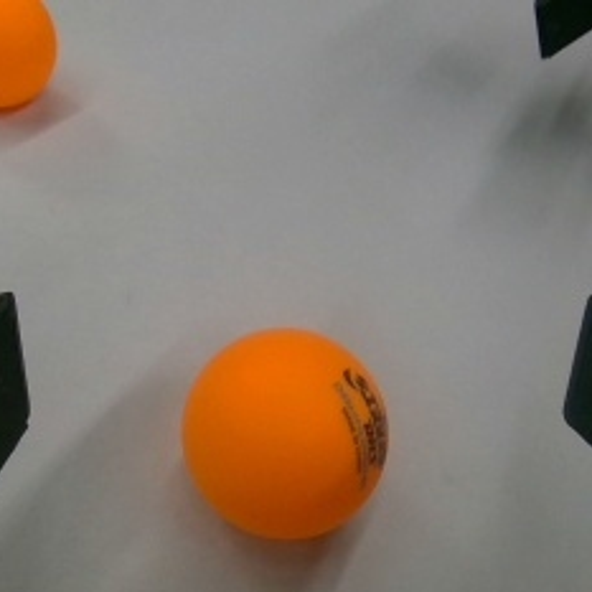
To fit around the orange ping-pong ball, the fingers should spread 37 millimetres.
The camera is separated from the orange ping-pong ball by 93 millimetres.
